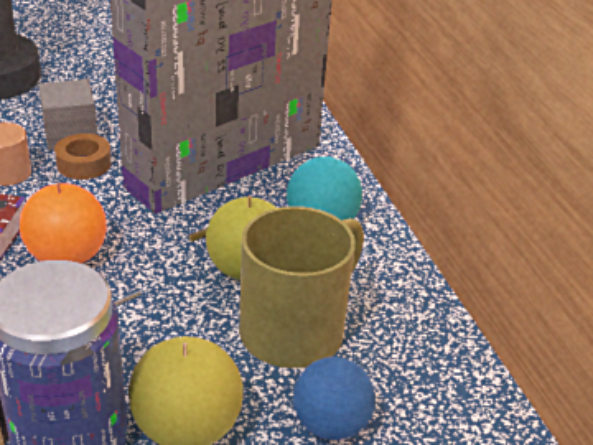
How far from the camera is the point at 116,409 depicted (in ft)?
1.940

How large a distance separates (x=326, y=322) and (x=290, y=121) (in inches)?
11.16

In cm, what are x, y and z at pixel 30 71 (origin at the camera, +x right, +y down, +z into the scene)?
(-28.5, -16.1, 99.9)

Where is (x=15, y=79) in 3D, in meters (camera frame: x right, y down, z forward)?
(-0.297, -0.151, 0.985)

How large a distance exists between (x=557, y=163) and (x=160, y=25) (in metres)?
0.374

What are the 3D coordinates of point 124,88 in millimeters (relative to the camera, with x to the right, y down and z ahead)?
(-147, -115, 800)

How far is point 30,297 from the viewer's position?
55.0 cm

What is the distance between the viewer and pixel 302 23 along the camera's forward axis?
0.850m

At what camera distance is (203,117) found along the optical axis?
82.4 cm

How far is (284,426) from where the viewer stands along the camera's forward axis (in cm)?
65.1

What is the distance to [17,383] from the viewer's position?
0.546 m

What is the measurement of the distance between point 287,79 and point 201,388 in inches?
14.73

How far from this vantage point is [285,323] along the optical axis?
671 millimetres

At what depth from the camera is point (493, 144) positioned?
960 millimetres

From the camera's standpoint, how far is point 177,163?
83.0cm
